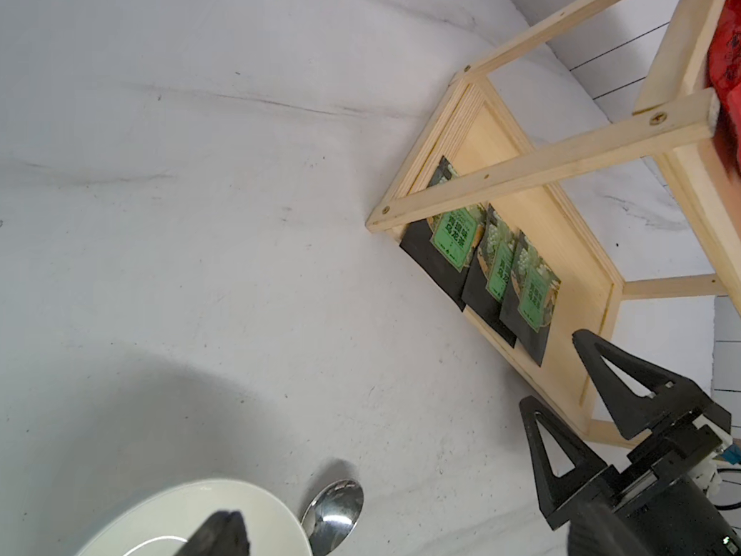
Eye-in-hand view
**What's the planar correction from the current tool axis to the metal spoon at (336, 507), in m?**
left: 0.036 m, then down: 0.173 m

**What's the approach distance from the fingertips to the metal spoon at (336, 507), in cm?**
approximately 13.5 cm

